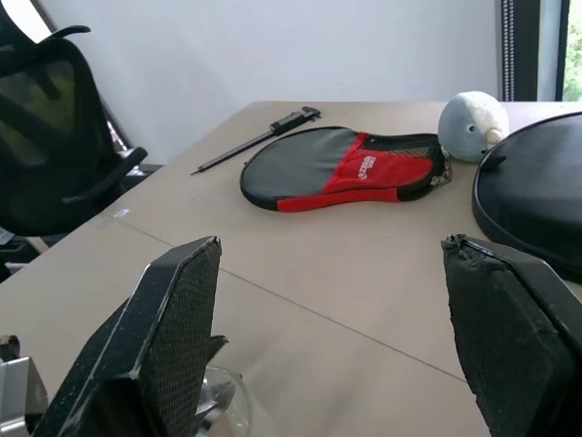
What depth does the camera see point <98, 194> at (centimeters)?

88 cm.

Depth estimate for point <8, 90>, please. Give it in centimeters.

104 cm.

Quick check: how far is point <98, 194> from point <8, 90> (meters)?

0.47 m.

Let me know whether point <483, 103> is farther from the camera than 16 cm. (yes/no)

Yes.

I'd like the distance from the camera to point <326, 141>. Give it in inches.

22 in.

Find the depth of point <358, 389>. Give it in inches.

11 in.

